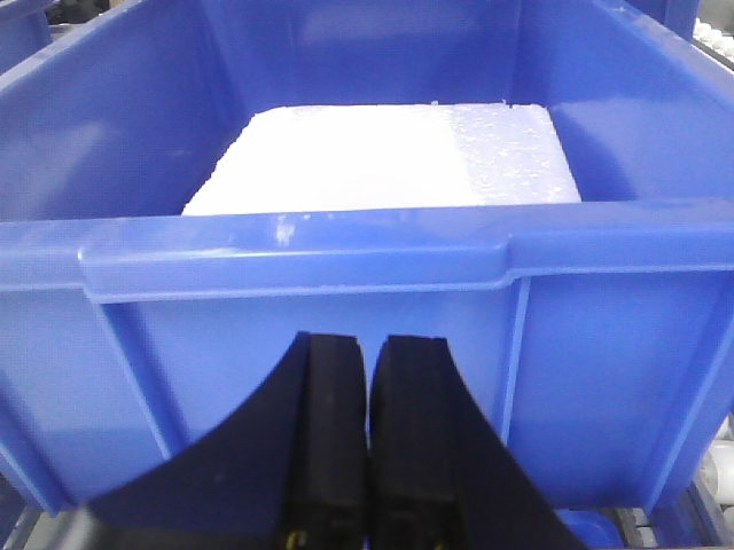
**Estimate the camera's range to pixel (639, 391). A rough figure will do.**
~220 millimetres

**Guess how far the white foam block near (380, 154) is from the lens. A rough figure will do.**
~412 millimetres

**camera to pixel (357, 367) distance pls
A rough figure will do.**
~106 millimetres

